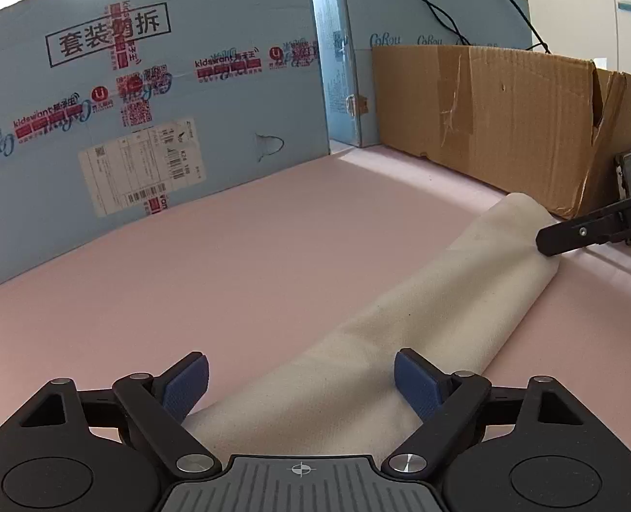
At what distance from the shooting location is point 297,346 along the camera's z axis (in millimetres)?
188

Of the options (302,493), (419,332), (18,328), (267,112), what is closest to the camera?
(302,493)

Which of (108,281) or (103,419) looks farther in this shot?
(108,281)

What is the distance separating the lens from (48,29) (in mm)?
228

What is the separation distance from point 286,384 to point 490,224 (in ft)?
0.549

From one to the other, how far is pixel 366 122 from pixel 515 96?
24.5 centimetres

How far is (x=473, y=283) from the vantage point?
0.609 ft

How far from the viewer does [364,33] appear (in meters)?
0.417

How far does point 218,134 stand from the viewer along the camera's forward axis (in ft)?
1.240

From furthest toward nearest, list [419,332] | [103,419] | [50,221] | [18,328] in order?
[50,221] > [18,328] > [419,332] > [103,419]

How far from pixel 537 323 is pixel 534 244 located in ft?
0.200

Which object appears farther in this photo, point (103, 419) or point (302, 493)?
point (103, 419)

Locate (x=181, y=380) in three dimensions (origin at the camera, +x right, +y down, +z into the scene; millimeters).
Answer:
(-43, 40, 107)

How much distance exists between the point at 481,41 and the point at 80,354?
0.695 meters

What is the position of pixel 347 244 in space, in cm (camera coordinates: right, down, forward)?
(2.4, -0.9, 27.3)

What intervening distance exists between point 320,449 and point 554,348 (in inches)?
5.24

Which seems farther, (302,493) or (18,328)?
(18,328)

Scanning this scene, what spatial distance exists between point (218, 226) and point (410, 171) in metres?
0.222

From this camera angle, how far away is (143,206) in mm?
361

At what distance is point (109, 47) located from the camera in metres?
0.274

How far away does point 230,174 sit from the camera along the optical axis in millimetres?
405

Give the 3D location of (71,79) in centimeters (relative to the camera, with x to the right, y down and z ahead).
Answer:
(-23.7, -17.7, 26.5)

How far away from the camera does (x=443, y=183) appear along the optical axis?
36.0 cm
